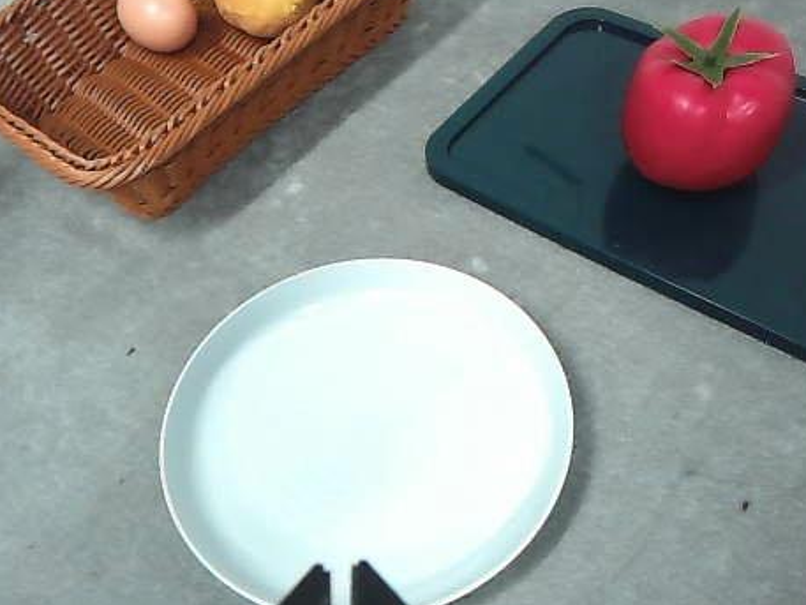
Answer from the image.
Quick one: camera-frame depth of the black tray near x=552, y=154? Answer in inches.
17.3 inches

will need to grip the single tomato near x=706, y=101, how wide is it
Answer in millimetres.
72 millimetres

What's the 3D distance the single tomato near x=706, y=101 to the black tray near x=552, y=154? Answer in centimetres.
9.4 centimetres

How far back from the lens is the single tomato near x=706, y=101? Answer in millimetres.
358 millimetres

